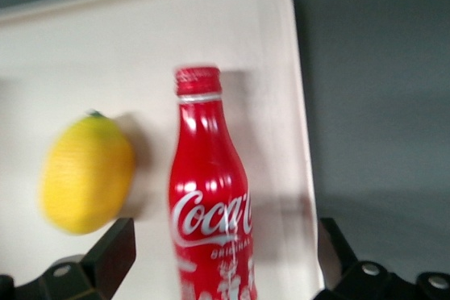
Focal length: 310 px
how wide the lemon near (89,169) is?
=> around 6.0 centimetres
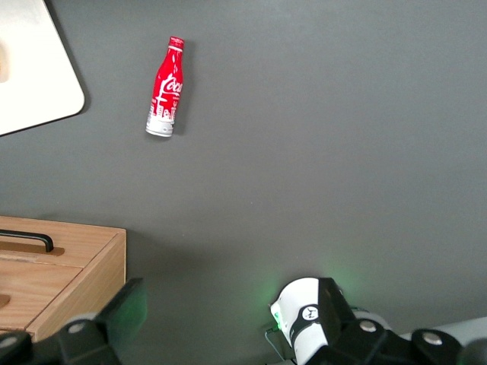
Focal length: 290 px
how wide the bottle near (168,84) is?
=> around 5.1 centimetres
